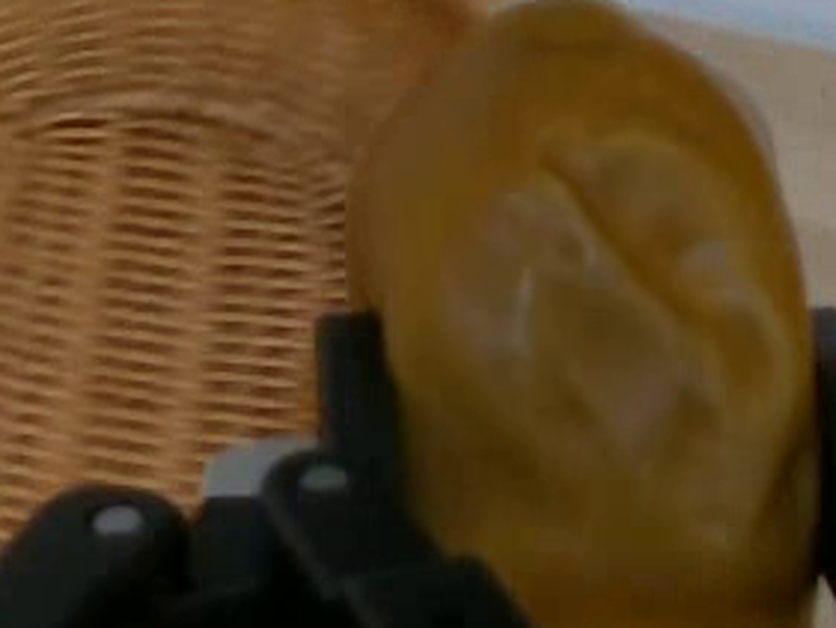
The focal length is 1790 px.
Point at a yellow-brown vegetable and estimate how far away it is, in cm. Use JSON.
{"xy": [569, 233], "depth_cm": 16.1}
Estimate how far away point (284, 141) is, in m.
0.449
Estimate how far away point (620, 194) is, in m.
0.163
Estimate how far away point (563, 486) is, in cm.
15.7
